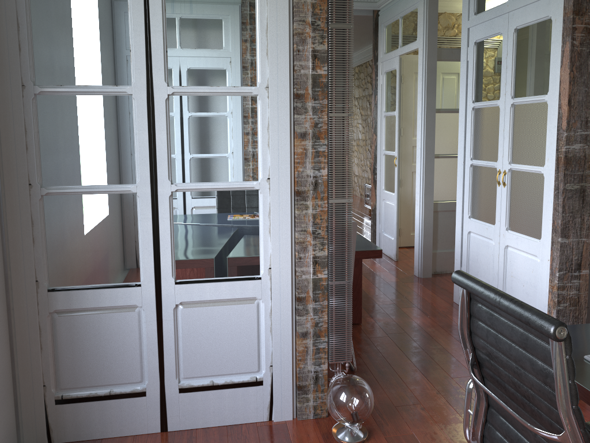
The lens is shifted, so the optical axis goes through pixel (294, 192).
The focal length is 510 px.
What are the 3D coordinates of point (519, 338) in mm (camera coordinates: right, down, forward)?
(530, 344, 1204)

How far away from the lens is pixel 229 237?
7.82ft

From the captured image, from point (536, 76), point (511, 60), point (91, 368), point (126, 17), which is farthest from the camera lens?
point (511, 60)

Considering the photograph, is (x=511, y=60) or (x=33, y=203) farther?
(x=511, y=60)

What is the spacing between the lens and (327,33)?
91.2 inches

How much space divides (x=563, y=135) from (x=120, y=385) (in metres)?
2.44

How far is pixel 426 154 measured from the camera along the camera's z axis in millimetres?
4783

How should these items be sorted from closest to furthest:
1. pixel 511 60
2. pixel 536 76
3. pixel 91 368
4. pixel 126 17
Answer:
pixel 126 17
pixel 91 368
pixel 536 76
pixel 511 60

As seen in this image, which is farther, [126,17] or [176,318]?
[176,318]

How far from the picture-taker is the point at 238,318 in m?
2.43

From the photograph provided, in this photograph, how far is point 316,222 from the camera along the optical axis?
2410mm

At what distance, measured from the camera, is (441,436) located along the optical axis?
93.2 inches

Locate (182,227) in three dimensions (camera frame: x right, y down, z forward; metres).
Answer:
(-0.52, 0.16, 2.34)

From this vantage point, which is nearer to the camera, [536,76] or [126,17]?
[126,17]

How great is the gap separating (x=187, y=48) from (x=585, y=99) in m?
1.91

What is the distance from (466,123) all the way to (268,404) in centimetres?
260

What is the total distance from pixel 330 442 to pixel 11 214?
173 cm

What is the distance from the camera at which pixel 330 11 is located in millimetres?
2281

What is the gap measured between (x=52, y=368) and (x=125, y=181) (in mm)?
908

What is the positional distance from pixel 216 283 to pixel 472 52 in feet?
8.82

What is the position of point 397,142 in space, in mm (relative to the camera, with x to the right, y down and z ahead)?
(1087, -530, 5393)

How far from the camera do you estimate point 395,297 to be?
436 centimetres

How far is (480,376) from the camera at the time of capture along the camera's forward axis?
1490 mm
